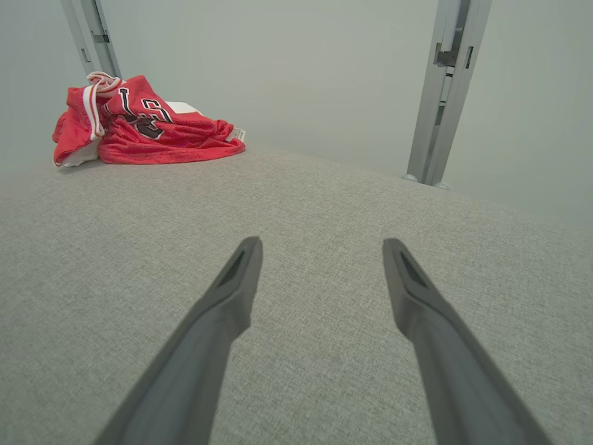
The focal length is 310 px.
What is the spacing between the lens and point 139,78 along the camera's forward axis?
45.4 cm

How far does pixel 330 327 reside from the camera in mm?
202

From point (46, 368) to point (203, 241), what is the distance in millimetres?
137

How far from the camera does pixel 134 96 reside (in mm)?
431

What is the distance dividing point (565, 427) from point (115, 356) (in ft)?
0.86

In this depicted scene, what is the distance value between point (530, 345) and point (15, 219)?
0.48 metres

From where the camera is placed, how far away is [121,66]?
39.30 inches

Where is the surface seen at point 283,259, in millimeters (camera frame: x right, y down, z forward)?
(-11, 31, 256)

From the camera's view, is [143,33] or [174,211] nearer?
[174,211]

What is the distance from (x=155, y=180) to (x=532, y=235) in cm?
42.1

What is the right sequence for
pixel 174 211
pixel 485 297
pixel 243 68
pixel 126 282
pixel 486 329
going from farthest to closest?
pixel 243 68 → pixel 174 211 → pixel 126 282 → pixel 485 297 → pixel 486 329

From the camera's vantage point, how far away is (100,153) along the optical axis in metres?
0.43

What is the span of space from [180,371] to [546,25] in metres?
0.65

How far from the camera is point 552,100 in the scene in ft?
1.57

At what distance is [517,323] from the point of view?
197 mm

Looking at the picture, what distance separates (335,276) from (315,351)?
0.212 feet

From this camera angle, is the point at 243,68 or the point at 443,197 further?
the point at 243,68

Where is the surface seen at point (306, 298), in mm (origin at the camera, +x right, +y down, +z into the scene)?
(7, 55, 222)

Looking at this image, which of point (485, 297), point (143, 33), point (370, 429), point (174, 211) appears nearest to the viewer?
point (370, 429)

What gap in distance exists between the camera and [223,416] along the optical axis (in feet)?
0.54

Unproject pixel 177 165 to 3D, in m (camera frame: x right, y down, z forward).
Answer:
(-0.161, -0.078, 0.421)

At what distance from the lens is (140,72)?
3.157 ft

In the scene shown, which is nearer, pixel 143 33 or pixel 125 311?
pixel 125 311
